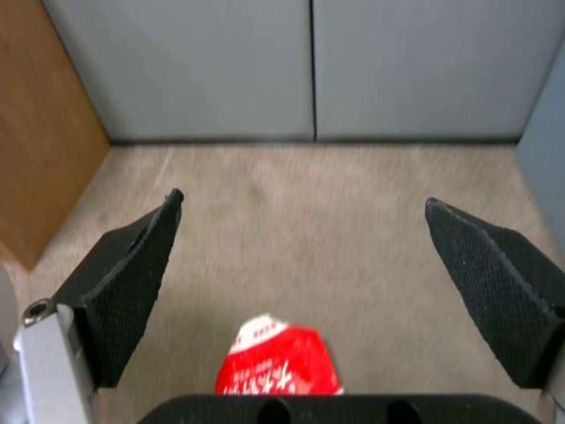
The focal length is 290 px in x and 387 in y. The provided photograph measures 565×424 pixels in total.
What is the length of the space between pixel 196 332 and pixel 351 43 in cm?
46.8

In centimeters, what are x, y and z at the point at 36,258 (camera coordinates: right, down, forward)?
(-49.9, 7.1, 57.5)

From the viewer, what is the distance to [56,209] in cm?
62.2

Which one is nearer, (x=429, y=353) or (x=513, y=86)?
(x=429, y=353)

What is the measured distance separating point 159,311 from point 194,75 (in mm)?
381

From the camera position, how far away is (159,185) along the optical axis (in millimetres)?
658

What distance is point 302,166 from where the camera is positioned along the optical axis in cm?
63.1

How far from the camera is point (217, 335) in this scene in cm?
43.3

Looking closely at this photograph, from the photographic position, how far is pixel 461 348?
377 millimetres

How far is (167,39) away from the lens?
0.591m

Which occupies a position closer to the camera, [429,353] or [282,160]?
[429,353]

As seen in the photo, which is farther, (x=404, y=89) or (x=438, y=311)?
(x=404, y=89)

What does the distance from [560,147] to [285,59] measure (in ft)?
1.555

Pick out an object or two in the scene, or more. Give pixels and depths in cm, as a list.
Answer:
- red-and-white carton (277, 359): 35.5 cm
- carpet (306, 218): 54.4 cm
- grey panelled wall (236, 65): 59.8 cm

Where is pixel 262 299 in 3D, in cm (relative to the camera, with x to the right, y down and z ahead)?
(-3.1, 10.5, 45.8)

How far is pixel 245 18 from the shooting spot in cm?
54.1

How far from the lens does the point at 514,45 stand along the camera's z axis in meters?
0.487

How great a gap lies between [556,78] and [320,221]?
0.421 m
